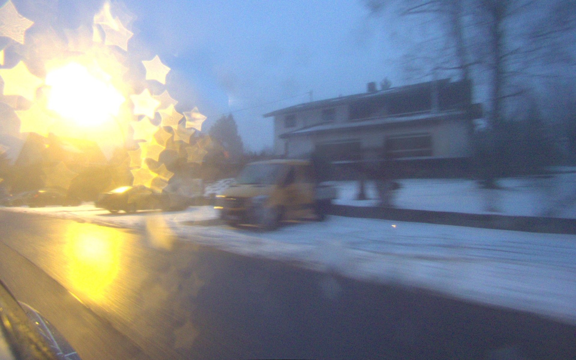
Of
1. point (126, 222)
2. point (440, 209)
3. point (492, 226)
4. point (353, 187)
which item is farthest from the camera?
point (353, 187)

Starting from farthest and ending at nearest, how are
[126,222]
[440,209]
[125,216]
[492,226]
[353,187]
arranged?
[353,187], [125,216], [126,222], [440,209], [492,226]

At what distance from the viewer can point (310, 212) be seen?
10671mm

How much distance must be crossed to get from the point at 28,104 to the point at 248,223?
6746mm

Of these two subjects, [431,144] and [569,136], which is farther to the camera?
[431,144]

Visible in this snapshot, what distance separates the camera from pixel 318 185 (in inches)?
444

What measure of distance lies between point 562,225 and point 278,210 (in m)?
7.68

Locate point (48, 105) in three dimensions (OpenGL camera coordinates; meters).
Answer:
(-1.72, 0.52, -2.18)

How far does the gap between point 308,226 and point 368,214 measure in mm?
3290

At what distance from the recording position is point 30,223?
12.6m

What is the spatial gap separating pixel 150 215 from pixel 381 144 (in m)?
11.3

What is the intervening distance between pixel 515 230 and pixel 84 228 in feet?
45.1

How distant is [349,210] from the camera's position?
12.8 meters

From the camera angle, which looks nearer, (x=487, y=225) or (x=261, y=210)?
(x=261, y=210)

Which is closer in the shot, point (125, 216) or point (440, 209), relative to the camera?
point (440, 209)

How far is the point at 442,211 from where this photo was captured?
402 inches

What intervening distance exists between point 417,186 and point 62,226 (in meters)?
16.3

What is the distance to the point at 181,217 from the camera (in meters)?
13.7

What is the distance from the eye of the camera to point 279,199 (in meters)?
9.15

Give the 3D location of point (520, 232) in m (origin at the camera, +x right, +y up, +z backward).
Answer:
(6.67, -1.48, -8.44)

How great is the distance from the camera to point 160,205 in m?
17.0

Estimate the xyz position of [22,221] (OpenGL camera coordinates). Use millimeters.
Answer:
(-11882, -1879, -13610)

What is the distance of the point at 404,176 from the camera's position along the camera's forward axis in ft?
37.6
